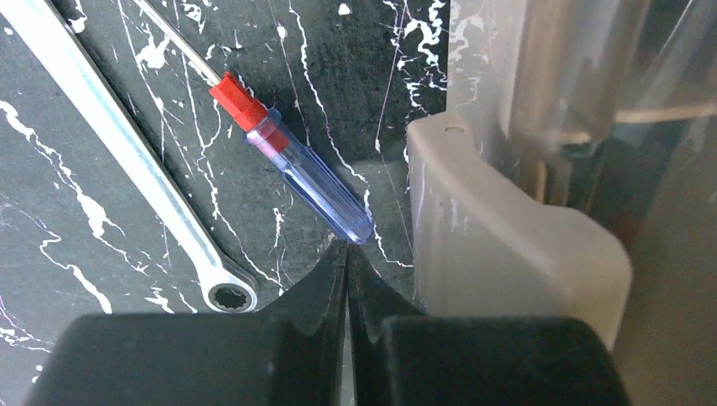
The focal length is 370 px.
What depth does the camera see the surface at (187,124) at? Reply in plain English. Along the camera's viewing axis, the surface at (187,124) is 0.170 meters out.
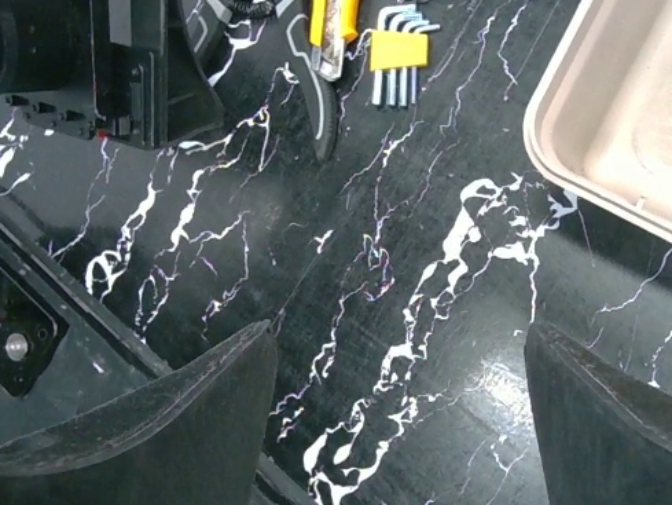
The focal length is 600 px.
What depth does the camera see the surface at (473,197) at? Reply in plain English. Along the camera's viewing axis, the surface at (473,197) is 0.325 meters out.
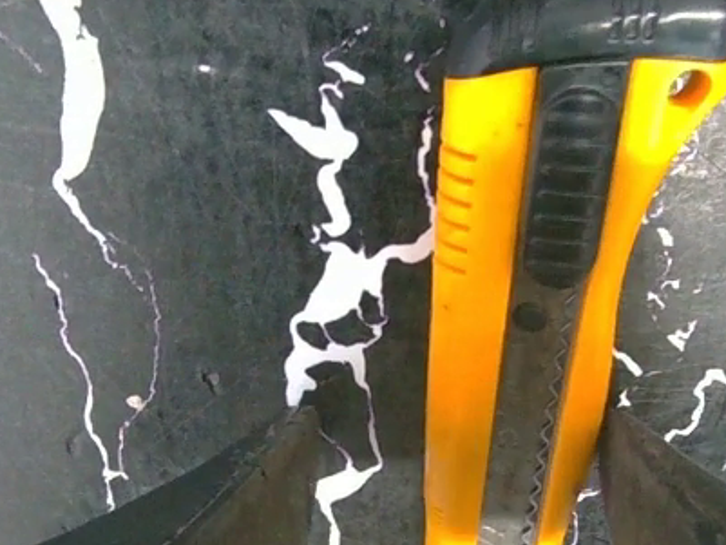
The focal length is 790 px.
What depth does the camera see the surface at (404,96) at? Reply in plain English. Along the camera's viewing axis, the surface at (404,96) is 0.120 meters out.
